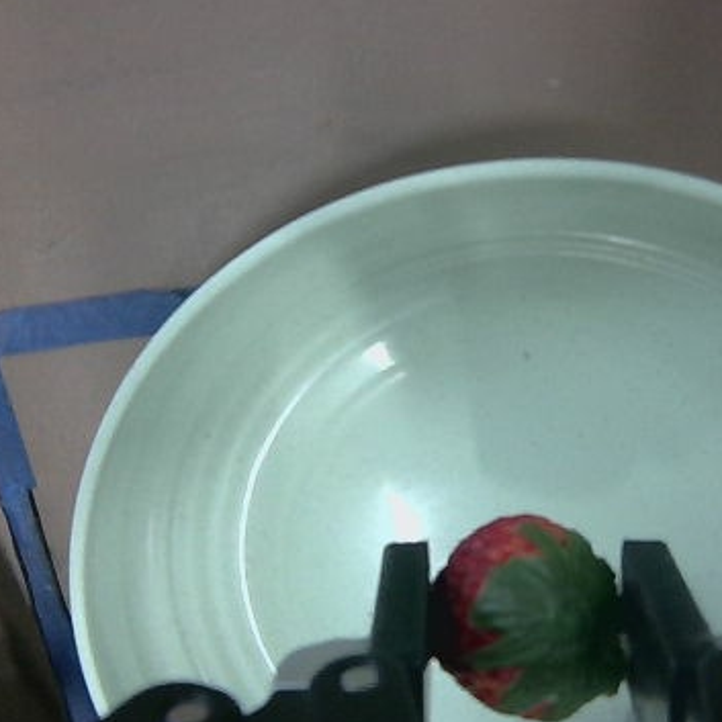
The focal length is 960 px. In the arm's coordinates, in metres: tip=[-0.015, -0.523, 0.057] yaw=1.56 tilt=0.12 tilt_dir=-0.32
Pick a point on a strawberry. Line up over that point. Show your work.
Strawberry: at (528, 637)
Where the gripper would land: (529, 601)
Error right in the picture ≈ 0.000 m
Error up in the picture ≈ 0.002 m
Picture right, in the arm's axes = (cos(yaw), sin(yaw)) = (cos(1.56), sin(1.56)) = (0.011, 1.000)
Picture up, in the arm's axes = (-sin(yaw), cos(yaw)) = (-1.000, 0.011)
Move = error right × picture right + error up × picture up = 0.000 × (0.011, 1.000) + 0.002 × (-1.000, 0.011) = (-0.002, 0.000) m
New position = tip + move = (-0.015, -0.523) + (-0.002, 0.000) = (-0.017, -0.523) m
Distance to move = √((-0.002)² + 0.000²) = 0.002 m
Lined up before moving (within 0.02 m)? 0.002 < 0.02, so yes
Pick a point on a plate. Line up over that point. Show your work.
Plate: at (614, 350)
Where the gripper would land: (529, 601)
Error right in the picture ≈ 0.018 m
Error up in the picture ≈ 0.027 m
Picture right, in the arm's axes = (cos(yaw), sin(yaw)) = (cos(1.56), sin(1.56)) = (0.011, 1.000)
Picture up, in the arm's axes = (-sin(yaw), cos(yaw)) = (-1.000, 0.011)
Move = error right × picture right + error up × picture up = 0.018 × (0.011, 1.000) + 0.027 × (-1.000, 0.011) = (-0.027, 0.018) m
New position = tip + move = (-0.015, -0.523) + (-0.027, 0.018) = (-0.042, -0.505) m
Distance to move = √((-0.027)² + 0.018²) = 0.032 m
Lined up before moving (within 0.02 m)? 0.032 ≥ 0.02, so no
